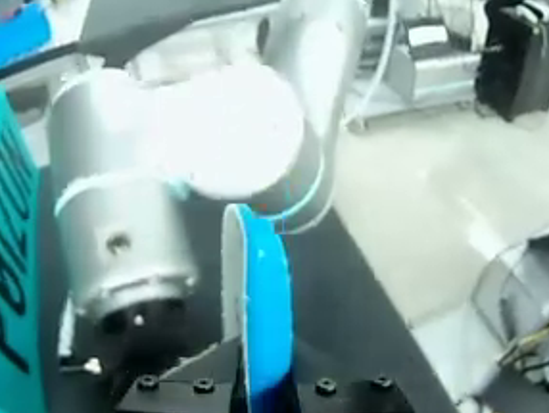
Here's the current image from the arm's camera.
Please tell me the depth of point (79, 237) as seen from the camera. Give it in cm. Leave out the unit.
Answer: 25.3
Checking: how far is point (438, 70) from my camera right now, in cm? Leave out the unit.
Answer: 176.3
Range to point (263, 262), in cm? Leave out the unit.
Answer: 10.3
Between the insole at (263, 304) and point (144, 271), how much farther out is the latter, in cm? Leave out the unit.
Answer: 14.7
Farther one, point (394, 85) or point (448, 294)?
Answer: point (394, 85)
